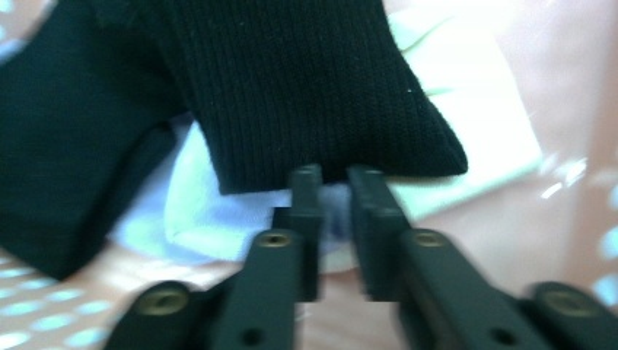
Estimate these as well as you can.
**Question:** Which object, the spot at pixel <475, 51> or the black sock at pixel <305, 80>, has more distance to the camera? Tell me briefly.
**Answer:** The spot at pixel <475, 51>, by depth.

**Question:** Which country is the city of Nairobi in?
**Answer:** Kenya

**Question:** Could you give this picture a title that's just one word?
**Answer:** Laundry

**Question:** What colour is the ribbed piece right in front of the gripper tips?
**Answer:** Black

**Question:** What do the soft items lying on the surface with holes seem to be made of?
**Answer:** They seem to be made of soft fabric, and at least one is a ribbed knit.

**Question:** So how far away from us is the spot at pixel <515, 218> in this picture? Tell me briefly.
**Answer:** Approximately 4.6 inches.

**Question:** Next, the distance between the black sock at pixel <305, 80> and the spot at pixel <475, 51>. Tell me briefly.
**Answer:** Straight line: 2.9 inches.

